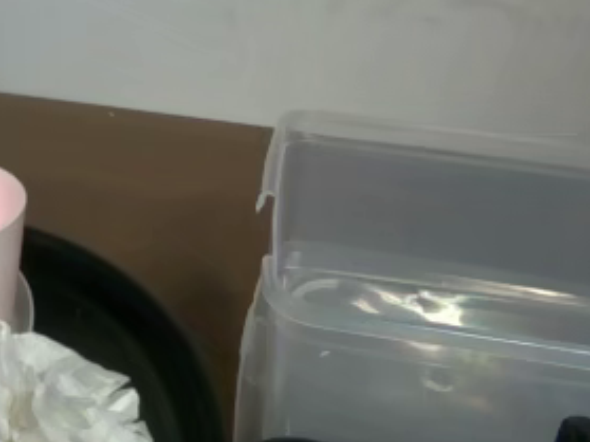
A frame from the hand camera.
Quick sanity check: point 385,237 more than 90 cm out from the camera? Return JSON. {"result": false}
How far is point 284,345 from me, looking through this camera? (Unit: cm) Return JSON. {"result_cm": 24.2}
Depth ordering question: point 434,330 in front of point 256,155 relative to the camera? Return JSON. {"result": true}
How far back from the lens is point 5,288? (Unit: cm) Return JSON. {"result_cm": 27.9}
Find the distance between point 379,32 and the camera. (Unit: cm) Return JSON. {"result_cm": 58.3}
For this image, is point 138,180 less than 120 cm away from the camera? Return JSON. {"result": true}
